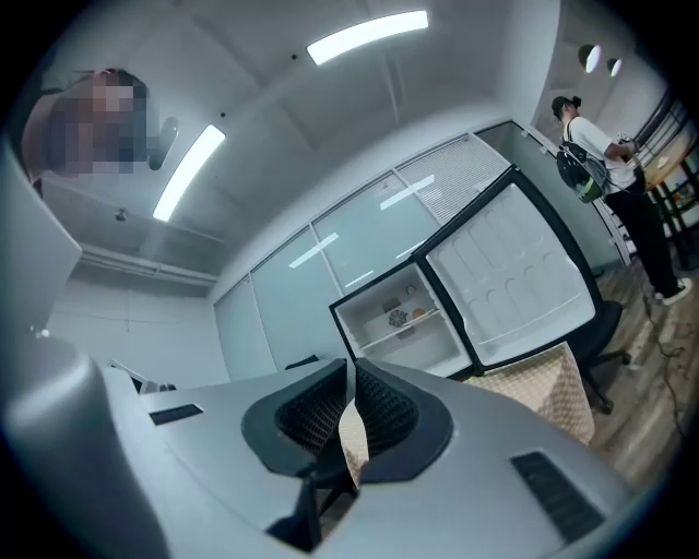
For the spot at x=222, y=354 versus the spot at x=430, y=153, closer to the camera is the spot at x=430, y=153.
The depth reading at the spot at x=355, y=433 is 0.5 m.
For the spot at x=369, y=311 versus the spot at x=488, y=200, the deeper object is the spot at x=369, y=311.
